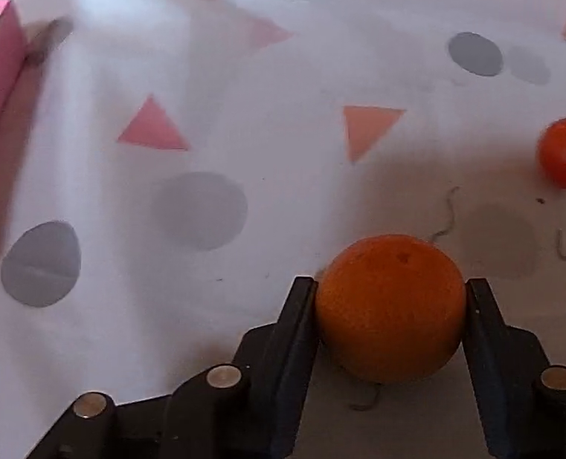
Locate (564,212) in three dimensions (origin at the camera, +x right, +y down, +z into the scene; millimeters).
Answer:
(108, -4, 152)

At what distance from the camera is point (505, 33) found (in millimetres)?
209

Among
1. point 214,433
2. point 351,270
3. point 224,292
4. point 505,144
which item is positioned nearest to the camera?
point 214,433

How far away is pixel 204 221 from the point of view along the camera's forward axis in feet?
0.47

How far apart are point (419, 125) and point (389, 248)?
3.45 inches

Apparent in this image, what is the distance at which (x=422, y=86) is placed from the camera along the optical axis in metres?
0.19

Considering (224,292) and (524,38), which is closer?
(224,292)

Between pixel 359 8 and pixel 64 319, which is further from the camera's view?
pixel 359 8

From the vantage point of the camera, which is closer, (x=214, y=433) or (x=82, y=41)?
(x=214, y=433)

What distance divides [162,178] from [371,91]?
0.09 metres

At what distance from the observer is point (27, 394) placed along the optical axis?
0.358 feet

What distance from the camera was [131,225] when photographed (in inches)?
5.54

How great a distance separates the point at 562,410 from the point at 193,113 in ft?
0.50

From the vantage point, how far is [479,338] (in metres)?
0.09

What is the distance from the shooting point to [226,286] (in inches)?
5.21

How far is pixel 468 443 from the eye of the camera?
107 millimetres

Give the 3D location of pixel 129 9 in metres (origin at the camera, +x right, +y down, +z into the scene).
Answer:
(-0.080, -0.102, 0.196)

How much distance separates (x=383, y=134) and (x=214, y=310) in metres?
0.09

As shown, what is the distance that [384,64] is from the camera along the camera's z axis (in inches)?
7.59

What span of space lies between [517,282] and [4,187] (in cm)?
18.2

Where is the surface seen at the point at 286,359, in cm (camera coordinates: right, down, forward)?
(0.0, 2.6, 8.9)

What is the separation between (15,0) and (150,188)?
155 mm

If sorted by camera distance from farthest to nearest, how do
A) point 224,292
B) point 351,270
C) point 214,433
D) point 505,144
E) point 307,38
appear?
point 307,38, point 505,144, point 224,292, point 351,270, point 214,433
